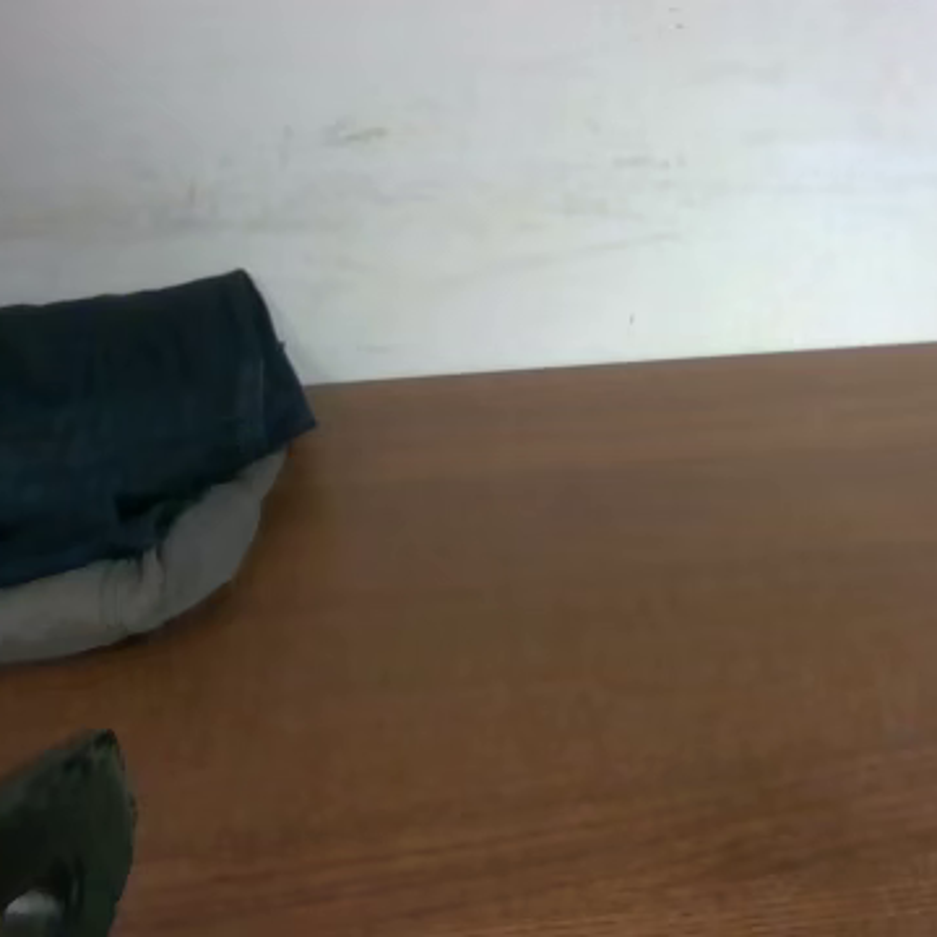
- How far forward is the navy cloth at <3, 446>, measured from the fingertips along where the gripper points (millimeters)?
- 307 millimeters.
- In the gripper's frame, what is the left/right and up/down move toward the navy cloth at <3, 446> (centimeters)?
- Left by 27.0 centimeters, then down by 10.0 centimeters.
